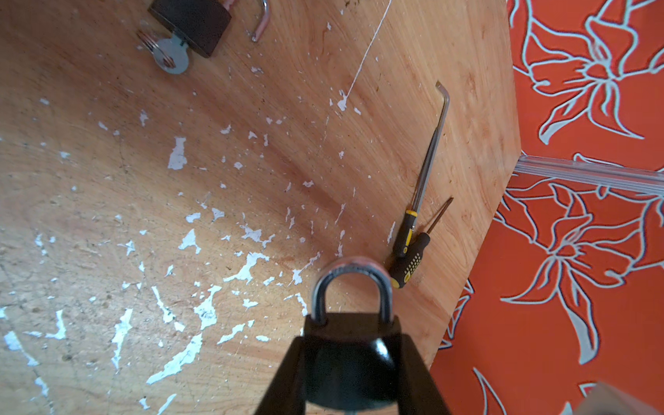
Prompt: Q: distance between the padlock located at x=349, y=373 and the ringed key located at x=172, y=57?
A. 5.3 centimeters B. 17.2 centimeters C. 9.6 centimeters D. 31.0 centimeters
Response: B

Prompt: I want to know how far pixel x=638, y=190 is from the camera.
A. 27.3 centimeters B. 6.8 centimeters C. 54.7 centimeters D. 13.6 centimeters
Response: C

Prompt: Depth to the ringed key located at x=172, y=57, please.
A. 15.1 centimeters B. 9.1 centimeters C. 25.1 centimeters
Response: A

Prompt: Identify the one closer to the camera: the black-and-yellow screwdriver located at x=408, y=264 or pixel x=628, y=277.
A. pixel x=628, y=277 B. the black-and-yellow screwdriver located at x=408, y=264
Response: B

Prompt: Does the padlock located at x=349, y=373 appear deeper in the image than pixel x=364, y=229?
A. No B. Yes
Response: A

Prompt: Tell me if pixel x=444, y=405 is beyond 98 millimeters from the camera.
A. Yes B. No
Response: B

